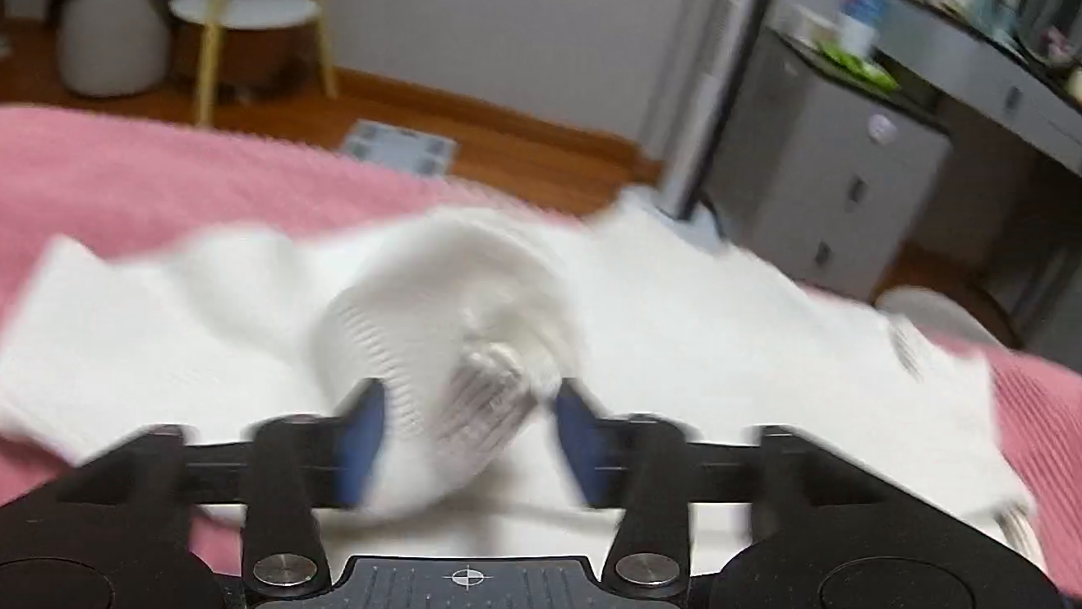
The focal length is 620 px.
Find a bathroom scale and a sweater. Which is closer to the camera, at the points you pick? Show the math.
Bathroom scale: pixel (398, 149), depth ≈ 153.2 cm
Sweater: pixel (177, 325), depth ≈ 25.5 cm
Depths: 25.5 < 153.2
Closer to the camera: sweater
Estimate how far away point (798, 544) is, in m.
0.060
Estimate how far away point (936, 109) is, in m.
1.077
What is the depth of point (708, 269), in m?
0.380
